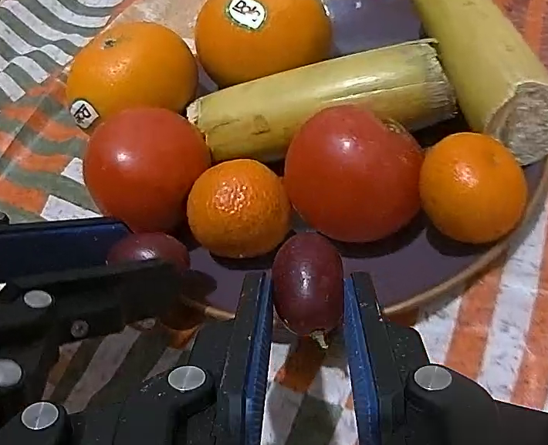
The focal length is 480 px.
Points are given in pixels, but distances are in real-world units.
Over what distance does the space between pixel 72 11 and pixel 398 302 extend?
37.7cm

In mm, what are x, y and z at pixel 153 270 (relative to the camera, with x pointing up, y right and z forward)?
(-14, -35, 133)

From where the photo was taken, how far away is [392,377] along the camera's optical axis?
0.081 meters

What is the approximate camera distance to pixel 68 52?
1.086 ft

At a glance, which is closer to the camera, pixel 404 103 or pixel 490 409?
pixel 490 409

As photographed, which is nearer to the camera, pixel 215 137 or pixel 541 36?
pixel 215 137

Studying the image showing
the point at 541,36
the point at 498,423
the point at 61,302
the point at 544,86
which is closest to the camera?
the point at 498,423

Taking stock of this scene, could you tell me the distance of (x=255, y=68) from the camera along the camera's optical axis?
0.200 metres

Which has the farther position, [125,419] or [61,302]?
[61,302]

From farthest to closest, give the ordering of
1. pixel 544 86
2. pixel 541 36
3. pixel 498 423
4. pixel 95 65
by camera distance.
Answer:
pixel 541 36, pixel 95 65, pixel 544 86, pixel 498 423

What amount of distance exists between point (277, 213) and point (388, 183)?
3.9 cm

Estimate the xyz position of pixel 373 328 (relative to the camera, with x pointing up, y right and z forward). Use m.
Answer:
(-0.022, 0.020, 0.096)

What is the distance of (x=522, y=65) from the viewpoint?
0.445ft

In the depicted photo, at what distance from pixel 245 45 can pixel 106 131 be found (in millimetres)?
71

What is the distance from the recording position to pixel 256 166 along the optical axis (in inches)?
6.47

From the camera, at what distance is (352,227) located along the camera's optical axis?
0.503 feet

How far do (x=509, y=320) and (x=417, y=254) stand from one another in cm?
3.9

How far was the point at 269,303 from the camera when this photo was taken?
113mm

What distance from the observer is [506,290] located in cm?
13.8

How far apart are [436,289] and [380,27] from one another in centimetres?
14.9

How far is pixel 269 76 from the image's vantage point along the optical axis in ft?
0.644

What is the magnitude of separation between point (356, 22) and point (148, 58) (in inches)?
4.33

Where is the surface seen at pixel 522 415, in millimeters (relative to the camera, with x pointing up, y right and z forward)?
(-35, 42, 70)
